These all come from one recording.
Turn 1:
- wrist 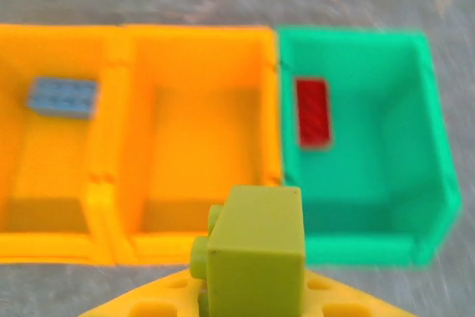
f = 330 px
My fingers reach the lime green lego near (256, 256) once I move zero centimetres right, three centimetres up and two centimetres back.
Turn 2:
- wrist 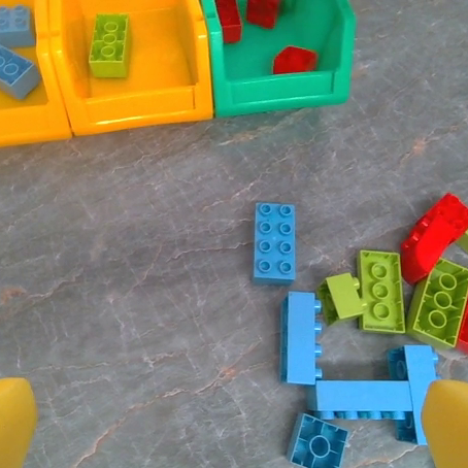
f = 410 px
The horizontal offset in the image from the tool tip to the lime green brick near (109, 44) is eleven centimetres left.
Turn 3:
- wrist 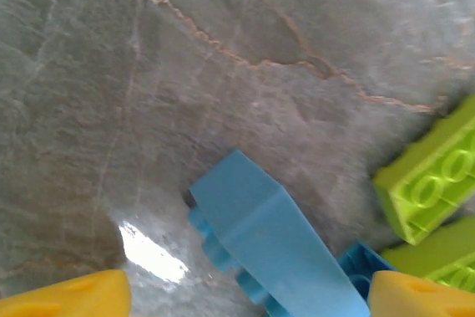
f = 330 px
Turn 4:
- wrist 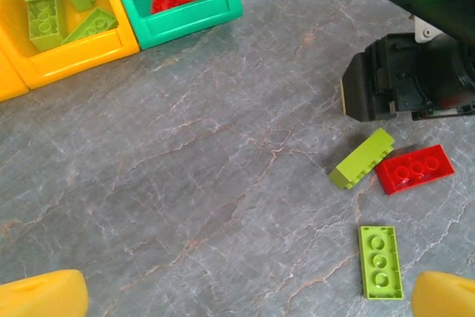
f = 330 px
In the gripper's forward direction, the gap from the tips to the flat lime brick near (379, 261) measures seventeen centimetres.
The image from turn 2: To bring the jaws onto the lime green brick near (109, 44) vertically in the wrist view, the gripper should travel eight centimetres up.
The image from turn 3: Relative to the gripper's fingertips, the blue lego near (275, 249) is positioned one centimetre right, two centimetres up and one centimetre back.
